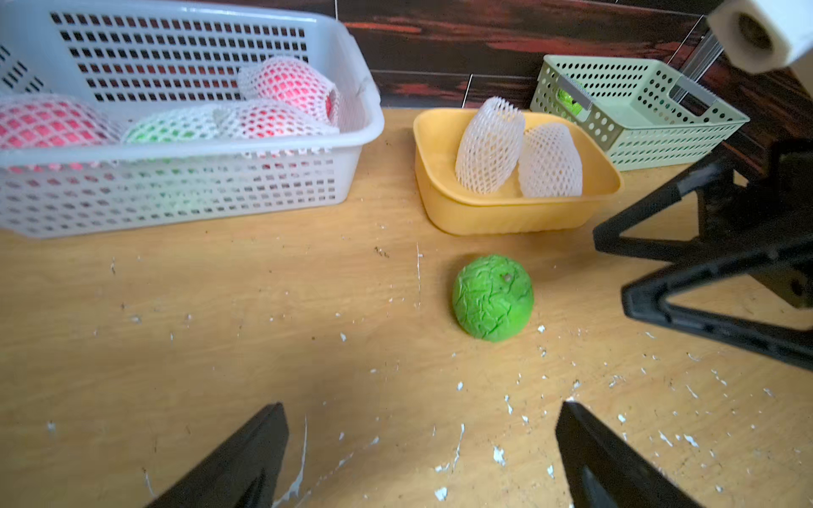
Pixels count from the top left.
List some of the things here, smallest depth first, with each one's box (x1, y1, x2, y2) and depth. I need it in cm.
- green fruit in net: [124, 120, 200, 144]; 22.6 cm
- green ball: [453, 255, 534, 342]; 22.6 cm
- white foam fruit net: [124, 104, 223, 144]; 23.4 cm
- white foam fruit net: [217, 99, 339, 139]; 27.4 cm
- yellow plastic basket: [413, 109, 623, 235]; 29.3 cm
- white foam fruit net: [238, 57, 339, 126]; 31.6 cm
- white plastic basket: [0, 0, 384, 238]; 32.7 cm
- white foam fruit net: [455, 97, 525, 193]; 32.8 cm
- white foam fruit net: [519, 123, 582, 198]; 34.3 cm
- light green plastic basket: [530, 55, 749, 171]; 59.2 cm

